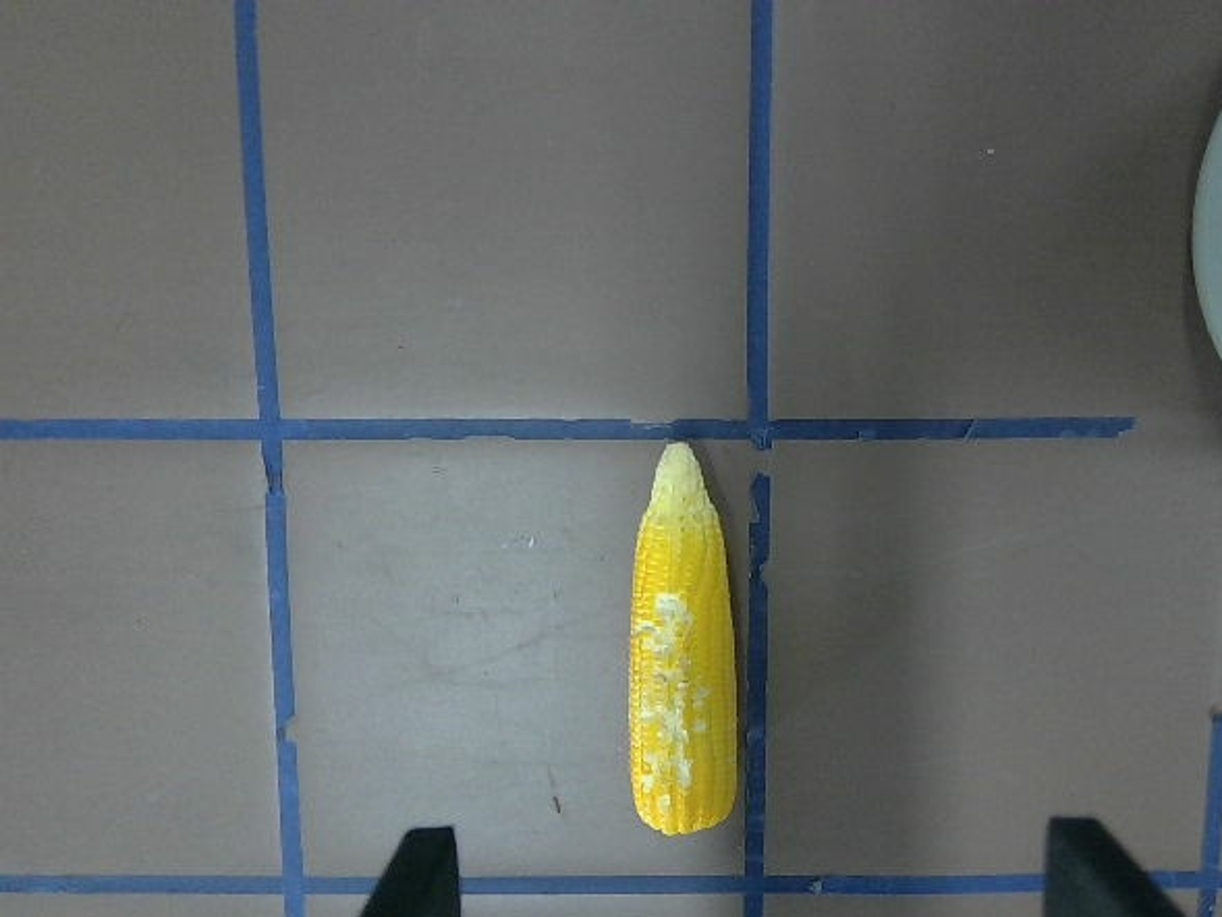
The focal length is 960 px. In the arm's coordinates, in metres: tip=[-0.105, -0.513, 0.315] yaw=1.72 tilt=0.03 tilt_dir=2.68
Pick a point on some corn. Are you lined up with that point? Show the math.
Corn: pixel (679, 685)
Spot straight below the gripper: (691, 570)
Error right in the picture ≈ -0.007 m
Error up in the picture ≈ -0.053 m
Picture right, in the arm's axes = (cos(yaw), sin(yaw)) = (cos(1.72), sin(1.72)) = (-0.149, 0.989)
Picture up, in the arm's axes = (-sin(yaw), cos(yaw)) = (-0.989, -0.149)
Move = error right × picture right + error up × picture up = -0.007 × (-0.149, 0.989) + (-0.053) × (-0.989, -0.149) = (0.053, 0.001) m
New position = tip + move = (-0.105, -0.513) + (0.053, 0.001) = (-0.052, -0.512) m
Distance to move = √(0.053² + 0.001²) = 0.053 m
Lined up (within 0.02 m)? 0.053 ≥ 0.02, so no
